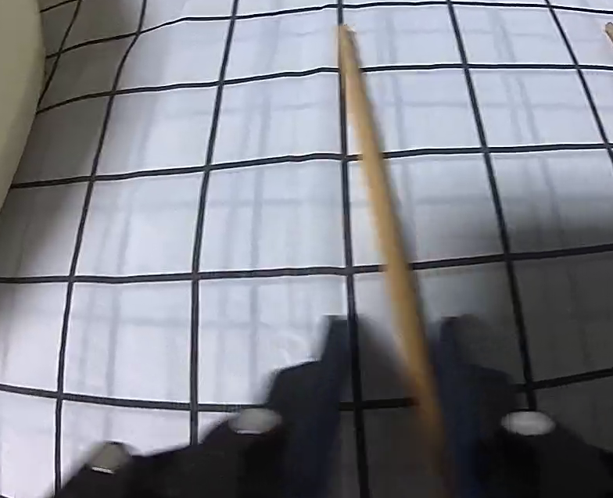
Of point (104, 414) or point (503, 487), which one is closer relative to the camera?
point (503, 487)

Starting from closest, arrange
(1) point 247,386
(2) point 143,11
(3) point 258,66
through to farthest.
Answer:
(1) point 247,386
(3) point 258,66
(2) point 143,11

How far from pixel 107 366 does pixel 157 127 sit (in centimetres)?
8.7

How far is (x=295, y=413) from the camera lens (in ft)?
0.293

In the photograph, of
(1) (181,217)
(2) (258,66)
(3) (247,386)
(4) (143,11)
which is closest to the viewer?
(3) (247,386)

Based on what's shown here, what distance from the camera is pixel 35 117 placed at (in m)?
0.183

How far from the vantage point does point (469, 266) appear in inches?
5.22

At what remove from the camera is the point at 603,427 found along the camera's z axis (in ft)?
0.354

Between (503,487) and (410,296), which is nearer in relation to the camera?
(503,487)

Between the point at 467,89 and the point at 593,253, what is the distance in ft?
0.241

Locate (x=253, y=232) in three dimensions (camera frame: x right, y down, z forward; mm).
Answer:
(-16, -5, 146)

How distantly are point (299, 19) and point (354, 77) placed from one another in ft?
0.144

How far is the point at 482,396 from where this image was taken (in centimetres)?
8.6

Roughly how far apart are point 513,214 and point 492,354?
0.044 meters

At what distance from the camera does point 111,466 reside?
7.5cm

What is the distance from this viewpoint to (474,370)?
0.311 feet

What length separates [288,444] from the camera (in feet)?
0.270

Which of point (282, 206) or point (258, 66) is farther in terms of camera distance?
point (258, 66)

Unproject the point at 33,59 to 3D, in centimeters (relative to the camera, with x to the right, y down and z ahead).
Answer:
(-11.9, -7.5, 16.7)

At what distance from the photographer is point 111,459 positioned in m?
0.076

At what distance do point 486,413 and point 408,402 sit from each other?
4.1 cm

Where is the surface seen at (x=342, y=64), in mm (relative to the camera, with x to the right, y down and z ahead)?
(12, -68, 168)

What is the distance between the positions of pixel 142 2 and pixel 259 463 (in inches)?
8.16
